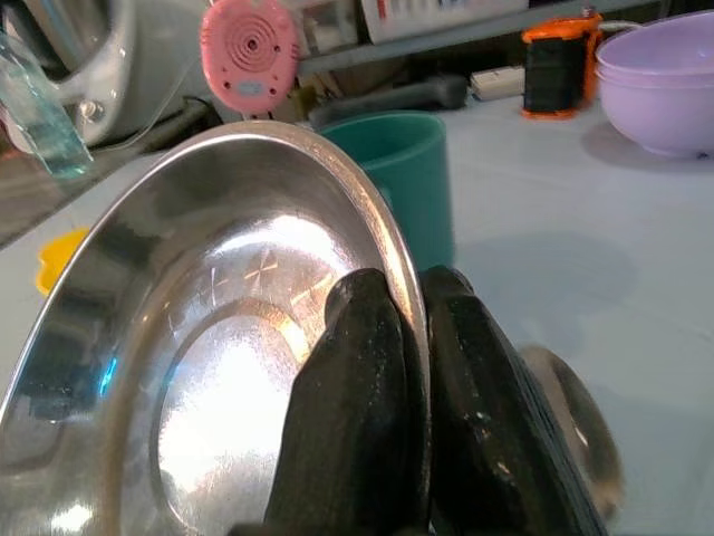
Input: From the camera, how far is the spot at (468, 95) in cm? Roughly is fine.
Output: The spot at (468, 95) is at a depth of 57 cm.
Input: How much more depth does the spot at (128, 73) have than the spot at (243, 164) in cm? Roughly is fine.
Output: Relative to the spot at (243, 164), the spot at (128, 73) is further back by 68 cm.
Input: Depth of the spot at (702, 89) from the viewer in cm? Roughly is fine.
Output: The spot at (702, 89) is at a depth of 30 cm.
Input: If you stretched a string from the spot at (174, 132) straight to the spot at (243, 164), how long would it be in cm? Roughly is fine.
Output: A straight line from the spot at (174, 132) to the spot at (243, 164) would be 84 cm long.
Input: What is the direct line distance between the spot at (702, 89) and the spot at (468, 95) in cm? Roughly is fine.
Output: The spot at (702, 89) and the spot at (468, 95) sit about 30 cm from each other.
